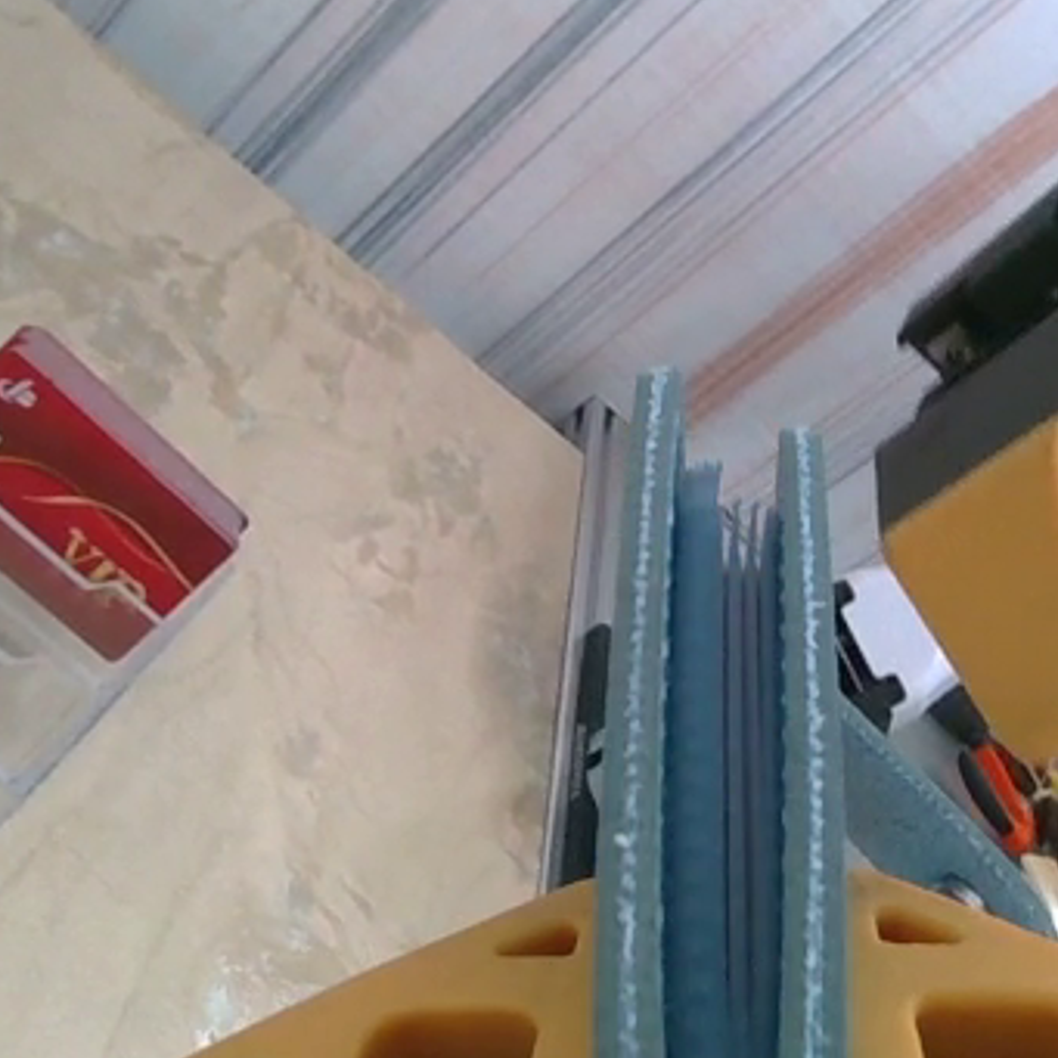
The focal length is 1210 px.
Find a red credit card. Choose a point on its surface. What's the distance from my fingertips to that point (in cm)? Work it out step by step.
Where the fingertips would meet: pixel (720, 929), depth ≈ 9.4 cm
Red credit card: pixel (35, 463), depth ≈ 35.2 cm
Ahead = object depth - fingertip depth = 35.2 - 9.4 = 25.8 cm
Right of the fingertips ≈ -19.8 cm
Down from the fingertips ≈ -4.1 cm
Total distance = sqrt(ahead^2 + right^2 + down^2) = sqrt(25.8^2 + (-19.8)^2 + (-4.1)^2) = 32.8 cm
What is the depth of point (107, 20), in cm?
65.7
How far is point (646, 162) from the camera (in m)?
0.719
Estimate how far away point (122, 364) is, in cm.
49.3
